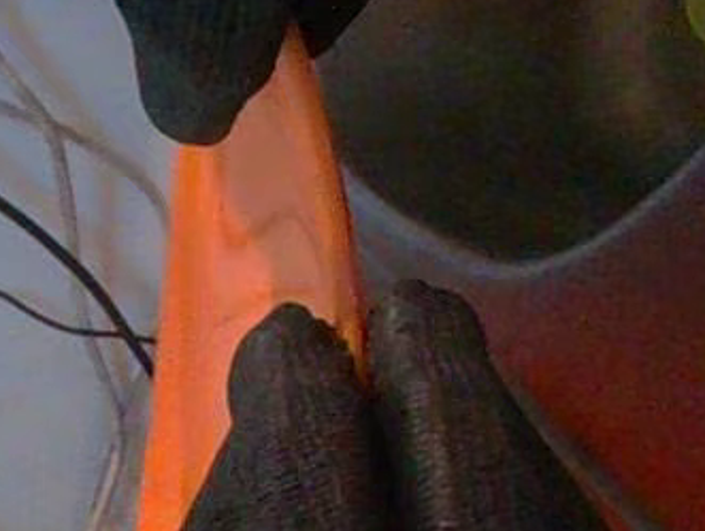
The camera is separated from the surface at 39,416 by 53.7cm.
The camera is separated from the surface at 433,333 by 8.6cm.
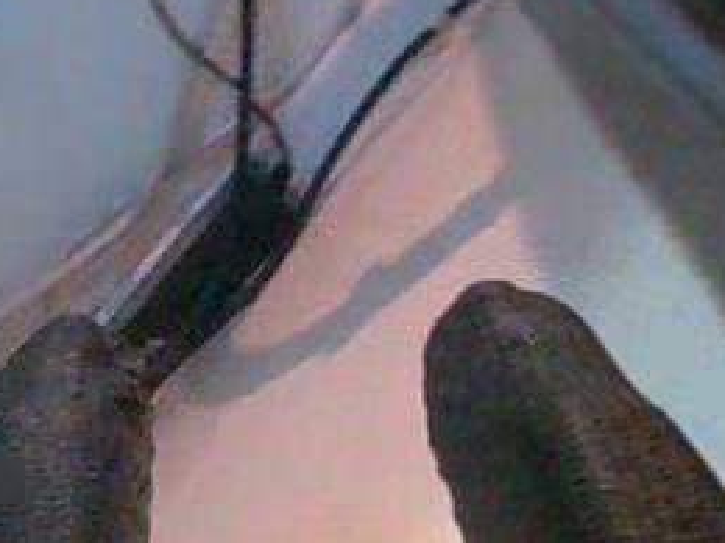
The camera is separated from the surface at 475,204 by 37.0cm.
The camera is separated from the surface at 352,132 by 51.1cm.
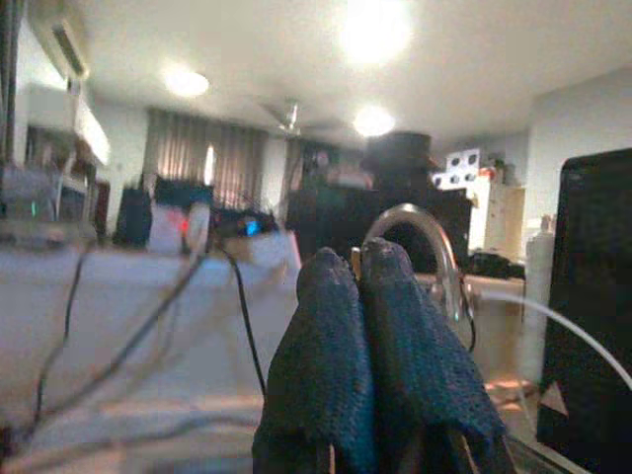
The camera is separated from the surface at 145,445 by 49.1cm.
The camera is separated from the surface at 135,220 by 53.1cm.
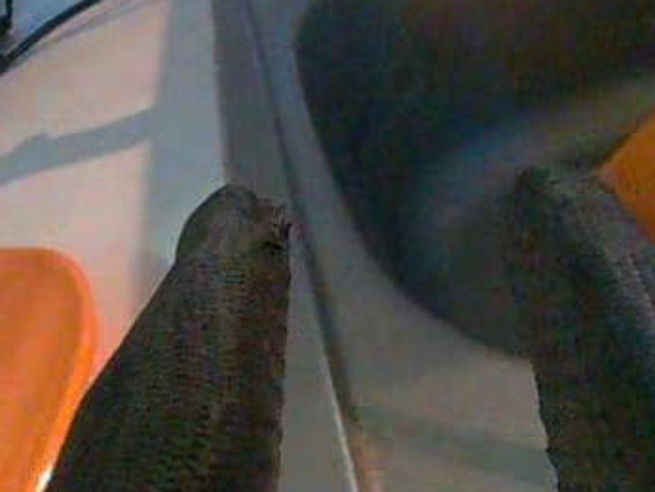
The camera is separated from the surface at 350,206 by 24.4cm.
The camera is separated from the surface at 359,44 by 40.3cm.
